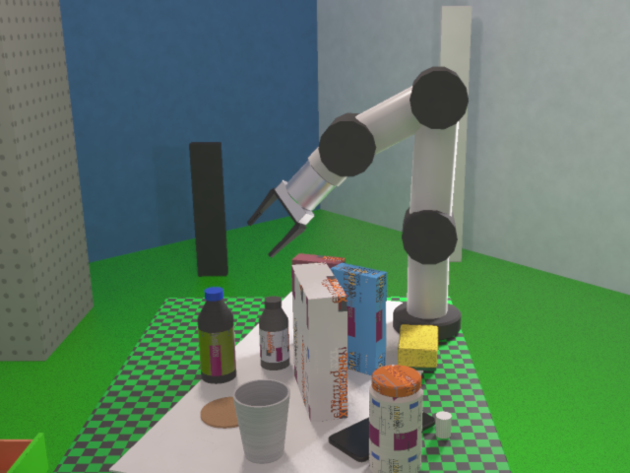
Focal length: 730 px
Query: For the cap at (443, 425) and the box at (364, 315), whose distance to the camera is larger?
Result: The box lies farther out.
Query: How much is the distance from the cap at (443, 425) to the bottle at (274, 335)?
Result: They're about 0.34 metres apart.
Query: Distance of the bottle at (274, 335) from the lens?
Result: Somewhere near 1.25 metres.
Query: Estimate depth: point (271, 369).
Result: Approximately 1.27 metres.
